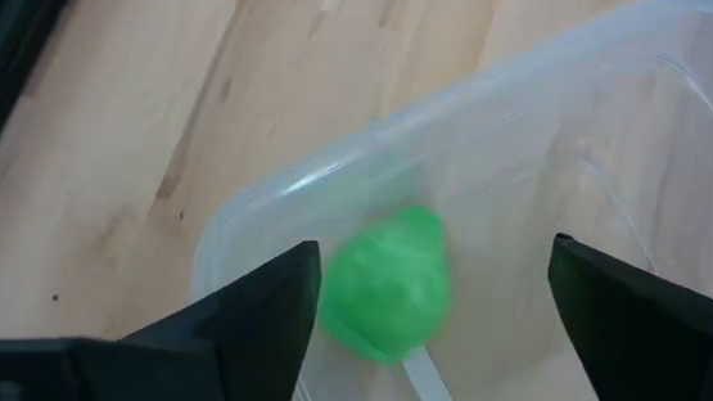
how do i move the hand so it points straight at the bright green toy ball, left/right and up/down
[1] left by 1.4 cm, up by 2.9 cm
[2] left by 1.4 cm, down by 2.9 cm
2
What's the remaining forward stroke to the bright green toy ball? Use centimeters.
3.0 cm
